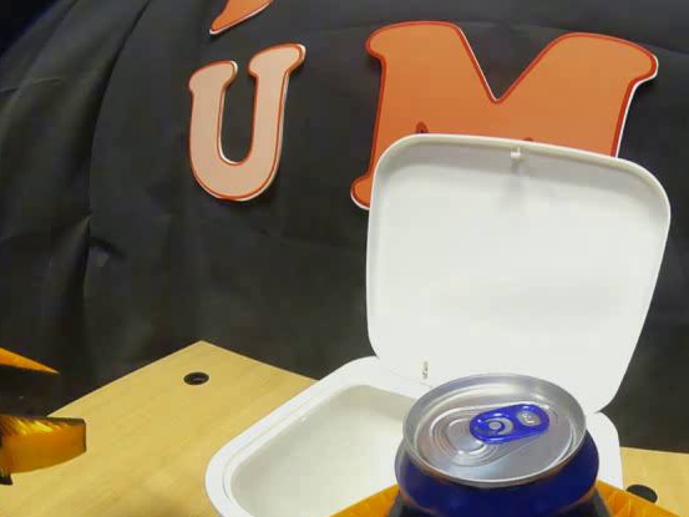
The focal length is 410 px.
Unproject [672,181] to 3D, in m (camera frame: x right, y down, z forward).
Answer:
(0.345, -0.117, 0.322)

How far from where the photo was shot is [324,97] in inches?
21.03

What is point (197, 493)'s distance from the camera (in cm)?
43.5

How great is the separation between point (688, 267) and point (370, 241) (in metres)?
0.379

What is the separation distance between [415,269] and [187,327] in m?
0.797

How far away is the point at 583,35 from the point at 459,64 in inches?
5.94

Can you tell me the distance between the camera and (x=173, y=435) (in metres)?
0.568

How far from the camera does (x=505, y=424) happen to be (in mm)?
96

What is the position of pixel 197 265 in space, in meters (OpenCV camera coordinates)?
(-0.327, 0.006, 0.829)

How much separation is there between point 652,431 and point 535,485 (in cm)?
58.5

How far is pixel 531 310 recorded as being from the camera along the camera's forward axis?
0.226 metres

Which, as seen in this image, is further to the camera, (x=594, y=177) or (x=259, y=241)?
(x=259, y=241)

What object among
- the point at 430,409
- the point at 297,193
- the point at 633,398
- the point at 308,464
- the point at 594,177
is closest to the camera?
the point at 430,409

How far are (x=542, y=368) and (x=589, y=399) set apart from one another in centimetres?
4.2

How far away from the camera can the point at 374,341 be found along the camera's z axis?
30.0 centimetres

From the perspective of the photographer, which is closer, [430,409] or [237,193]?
[430,409]

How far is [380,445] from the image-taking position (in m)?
0.296

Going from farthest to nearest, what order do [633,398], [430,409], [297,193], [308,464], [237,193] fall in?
[237,193] > [297,193] > [633,398] > [308,464] > [430,409]

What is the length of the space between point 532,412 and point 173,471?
0.584m

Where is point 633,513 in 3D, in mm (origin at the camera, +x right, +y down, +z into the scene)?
(80, 88, 71)

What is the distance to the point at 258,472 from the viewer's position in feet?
0.651

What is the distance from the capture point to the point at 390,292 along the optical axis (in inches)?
11.15

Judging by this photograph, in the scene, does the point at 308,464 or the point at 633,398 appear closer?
the point at 308,464
